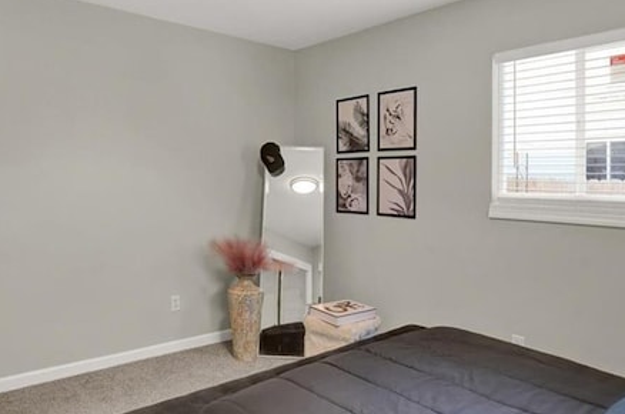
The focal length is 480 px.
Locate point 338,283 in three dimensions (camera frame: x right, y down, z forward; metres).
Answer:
(0.21, 0.64, 4.12)

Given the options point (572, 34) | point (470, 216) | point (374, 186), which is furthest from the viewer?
point (374, 186)

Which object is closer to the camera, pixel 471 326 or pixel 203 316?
pixel 471 326

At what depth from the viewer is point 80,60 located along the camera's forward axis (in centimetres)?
312

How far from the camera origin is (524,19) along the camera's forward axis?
293 centimetres

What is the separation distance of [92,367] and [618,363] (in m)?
3.16

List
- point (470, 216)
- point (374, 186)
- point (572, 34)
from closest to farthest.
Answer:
point (572, 34)
point (470, 216)
point (374, 186)

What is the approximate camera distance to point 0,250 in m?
2.86

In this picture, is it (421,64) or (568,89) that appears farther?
(421,64)

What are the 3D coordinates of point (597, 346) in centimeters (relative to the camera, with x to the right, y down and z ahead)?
(152, 74, 274)

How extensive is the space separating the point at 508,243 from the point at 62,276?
2867mm

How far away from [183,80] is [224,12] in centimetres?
63

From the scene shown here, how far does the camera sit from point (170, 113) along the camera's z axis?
11.8 feet

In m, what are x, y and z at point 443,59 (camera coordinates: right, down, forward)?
(0.90, -1.02, 3.34)

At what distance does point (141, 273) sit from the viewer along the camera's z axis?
350 centimetres

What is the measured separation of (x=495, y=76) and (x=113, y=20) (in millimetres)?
2611

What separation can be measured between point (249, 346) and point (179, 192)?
1.27 m

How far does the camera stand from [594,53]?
8.96 feet

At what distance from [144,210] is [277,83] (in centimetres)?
168

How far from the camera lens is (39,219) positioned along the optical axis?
3.00 m

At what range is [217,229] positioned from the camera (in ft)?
12.9

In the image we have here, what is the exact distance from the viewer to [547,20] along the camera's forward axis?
2841 mm

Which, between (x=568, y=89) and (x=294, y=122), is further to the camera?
(x=294, y=122)
